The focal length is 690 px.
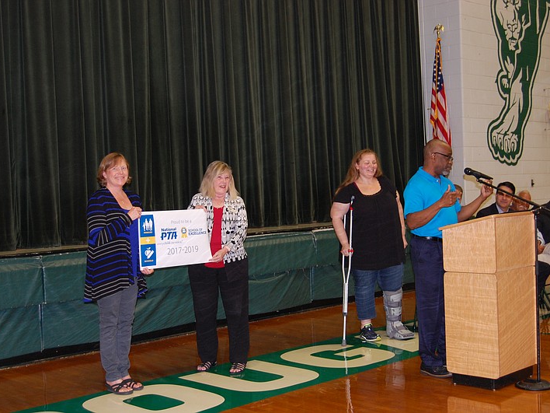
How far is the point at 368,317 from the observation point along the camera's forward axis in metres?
5.65

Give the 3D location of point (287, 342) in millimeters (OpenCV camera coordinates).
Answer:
(101, 1144, 5777)

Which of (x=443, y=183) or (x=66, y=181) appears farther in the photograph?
(x=66, y=181)

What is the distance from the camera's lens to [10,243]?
18.4ft

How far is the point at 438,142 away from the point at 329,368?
173 centimetres

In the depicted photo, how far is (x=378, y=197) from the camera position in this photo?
5.47m

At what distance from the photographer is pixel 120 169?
14.2 ft

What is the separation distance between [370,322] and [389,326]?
0.19 meters

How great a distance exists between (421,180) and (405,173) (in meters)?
4.56

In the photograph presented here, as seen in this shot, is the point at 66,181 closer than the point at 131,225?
No

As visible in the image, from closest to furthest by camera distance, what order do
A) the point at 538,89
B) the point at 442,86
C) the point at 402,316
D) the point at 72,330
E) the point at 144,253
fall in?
1. the point at 144,253
2. the point at 72,330
3. the point at 402,316
4. the point at 442,86
5. the point at 538,89

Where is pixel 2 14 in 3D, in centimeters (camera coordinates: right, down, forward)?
(-221, -156, 559)

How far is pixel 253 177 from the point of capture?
7.40 meters

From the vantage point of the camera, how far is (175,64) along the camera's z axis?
6714 mm

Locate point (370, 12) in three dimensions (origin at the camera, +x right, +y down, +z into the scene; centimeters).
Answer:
(120, -245, 868)

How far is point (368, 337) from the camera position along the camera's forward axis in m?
5.61

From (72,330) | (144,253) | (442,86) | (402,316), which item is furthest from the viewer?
(442,86)

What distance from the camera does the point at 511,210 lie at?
6797 mm

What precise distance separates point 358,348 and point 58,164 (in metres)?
2.96

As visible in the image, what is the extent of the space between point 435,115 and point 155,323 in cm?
477

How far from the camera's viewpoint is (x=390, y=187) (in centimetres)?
561

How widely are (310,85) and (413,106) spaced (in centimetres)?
193
